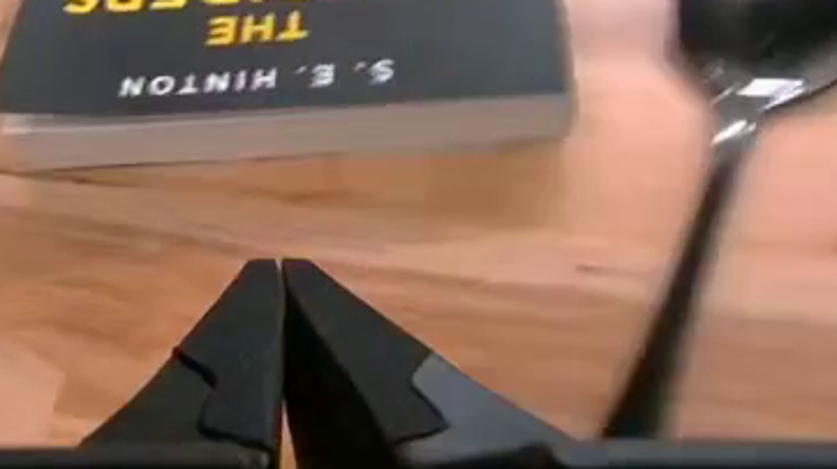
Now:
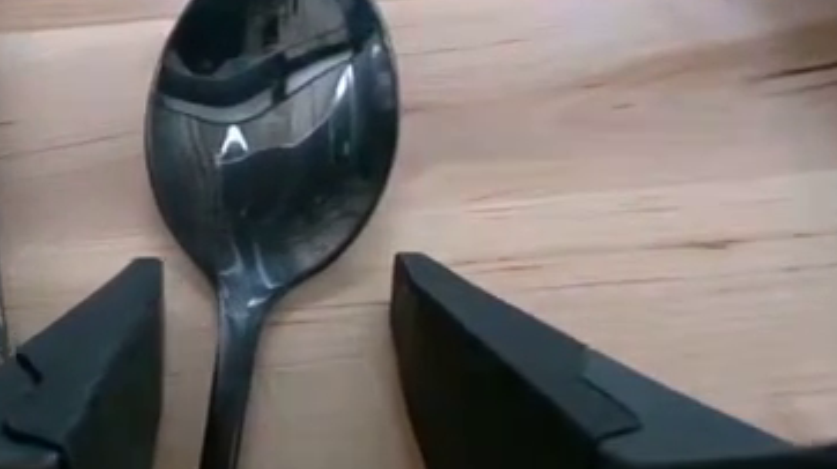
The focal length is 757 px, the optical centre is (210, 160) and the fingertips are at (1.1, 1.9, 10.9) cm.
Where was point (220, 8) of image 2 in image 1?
out of view
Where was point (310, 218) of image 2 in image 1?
[821, 47]
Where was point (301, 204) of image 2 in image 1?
[814, 36]
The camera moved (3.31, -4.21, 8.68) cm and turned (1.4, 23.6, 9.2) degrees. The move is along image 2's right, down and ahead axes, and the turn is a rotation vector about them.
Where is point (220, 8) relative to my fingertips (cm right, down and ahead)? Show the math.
In image 1: out of view, so can't triangulate
Depth ≈ 12.6 cm
Right of the camera = (x − centre x) × depth ÷ focal length = (220 − 210) × 12.6 ÷ 757 = 0.2 cm
Down from the camera = (y − centre y) × depth ÷ focal length = (8 − 160) × 12.6 ÷ 757 = -2.5 cm
From the fingertips = (right, down, depth) − fingertips = (0.2, -2.5, 12.6) − (1.1, 1.9, 10.9) = (-0.9, -4.4, 1.7) cm
If I closed now, would that point be between the fingertips? no
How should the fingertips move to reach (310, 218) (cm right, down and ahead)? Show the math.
In image 1: (821, 47)
Lens distortion: small
With the camera's turn undone = (821, 47) rotated by (-1.4, -23.6, -9.2) degrees = (399, 30)
Parallax in y = 30 − 218 = -188 px
Pixels from centre = 30 − 160 = -130 px
Depth = (focal length × move down − pixels from centre × move ahead) ÷ parallax = (757 × (-4.21) − (-130) × 8.68) ÷ (-188) = (-3186.97 − (-1128.4)) ÷ (-188) = -2058.57 ÷ (-188) = 10.9 cm
Right of the camera = (x − centre x) × depth ÷ focal length = (310 − 210) × 10.9 ÷ 757 = 1.4 cm
Down from the camera = (y − centre y) × depth ÷ focal length = (218 − 160) × 10.9 ÷ 757 = 0.8 cm
From the fingertips = (right, down, depth) − fingertips = (1.4, 0.8, 10.9) − (1.1, 1.9, 10.9) = (0.3, -1.1, 0.0) cm
If I closed now, would that point be between the fingertips? yes
